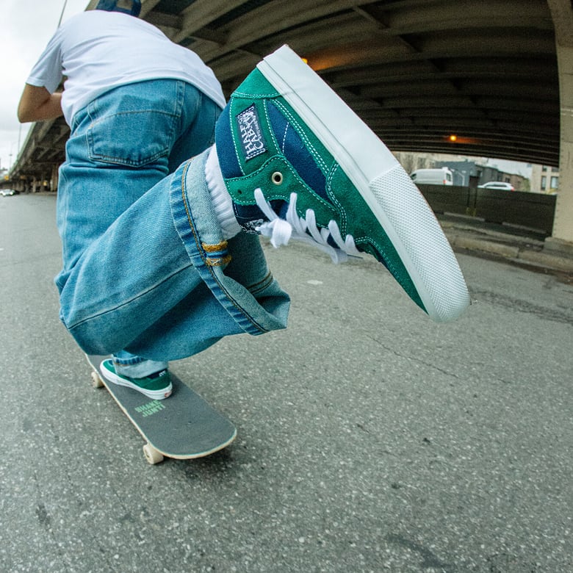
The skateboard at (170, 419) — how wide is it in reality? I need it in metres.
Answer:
0.23m
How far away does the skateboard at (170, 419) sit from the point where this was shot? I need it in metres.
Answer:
1.81m
